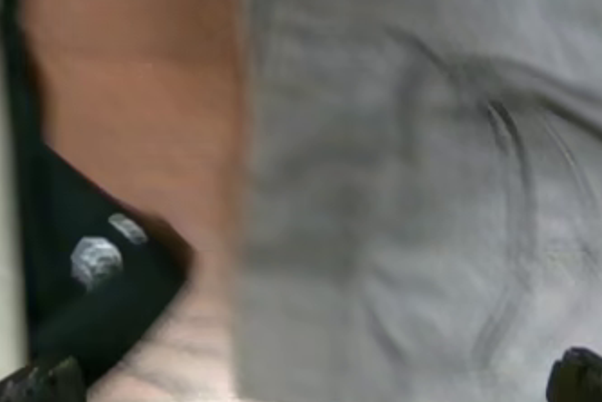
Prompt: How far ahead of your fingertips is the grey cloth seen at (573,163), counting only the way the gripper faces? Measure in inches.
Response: about 6 inches

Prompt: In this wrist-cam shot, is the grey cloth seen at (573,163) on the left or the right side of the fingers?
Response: right

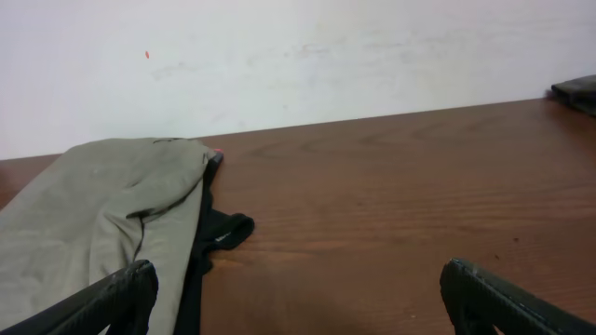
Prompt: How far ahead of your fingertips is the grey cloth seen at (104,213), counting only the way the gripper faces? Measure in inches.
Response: about 7 inches

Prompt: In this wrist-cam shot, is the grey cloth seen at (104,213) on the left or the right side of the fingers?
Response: left

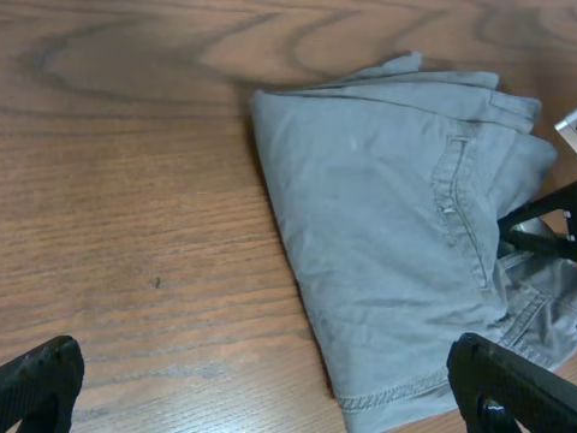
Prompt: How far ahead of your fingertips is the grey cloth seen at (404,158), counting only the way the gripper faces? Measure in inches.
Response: about 10 inches

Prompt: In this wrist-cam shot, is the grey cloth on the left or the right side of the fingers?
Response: right

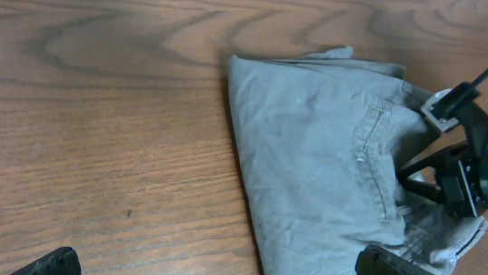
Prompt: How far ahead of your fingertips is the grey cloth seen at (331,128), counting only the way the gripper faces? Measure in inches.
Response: about 11 inches

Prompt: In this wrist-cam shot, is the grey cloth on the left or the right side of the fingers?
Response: right

